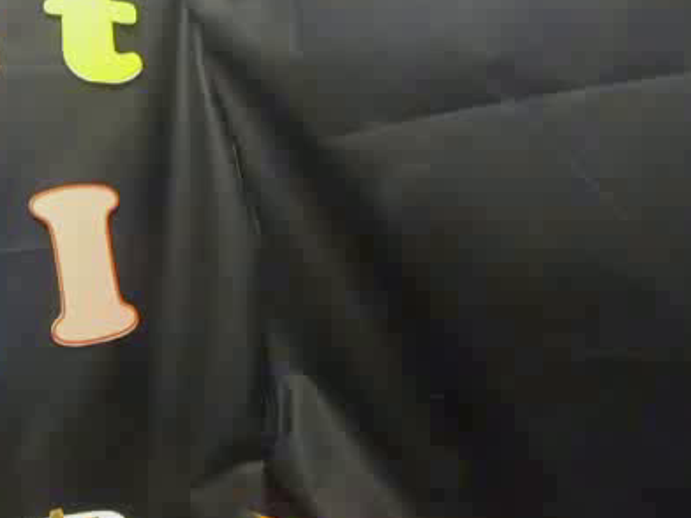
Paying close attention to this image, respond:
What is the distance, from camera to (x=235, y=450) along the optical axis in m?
1.030

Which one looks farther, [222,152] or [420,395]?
[222,152]

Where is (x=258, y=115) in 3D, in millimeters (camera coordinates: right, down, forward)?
(-163, -335, 1137)

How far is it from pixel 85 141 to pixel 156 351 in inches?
18.34

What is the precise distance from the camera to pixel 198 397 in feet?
3.335

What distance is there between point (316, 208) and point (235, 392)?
16.62 inches

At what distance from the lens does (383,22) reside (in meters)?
0.935

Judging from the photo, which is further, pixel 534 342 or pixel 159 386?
pixel 159 386

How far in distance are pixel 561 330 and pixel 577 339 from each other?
0.029 meters

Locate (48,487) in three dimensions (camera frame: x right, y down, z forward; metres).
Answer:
(-0.474, 0.451, 0.794)

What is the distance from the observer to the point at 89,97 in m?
0.960

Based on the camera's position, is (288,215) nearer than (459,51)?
No

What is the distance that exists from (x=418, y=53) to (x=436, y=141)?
0.172m

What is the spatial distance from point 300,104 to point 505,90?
0.422 m

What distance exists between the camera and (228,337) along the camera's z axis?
106.6 centimetres

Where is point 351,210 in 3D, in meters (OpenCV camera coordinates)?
(0.014, -0.095, 1.003)

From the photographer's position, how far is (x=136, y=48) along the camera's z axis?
1.067 meters

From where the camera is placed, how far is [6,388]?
2.507 feet

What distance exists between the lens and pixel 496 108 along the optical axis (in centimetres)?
82.0

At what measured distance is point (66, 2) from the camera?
95.7 centimetres

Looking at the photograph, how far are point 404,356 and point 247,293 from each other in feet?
1.160
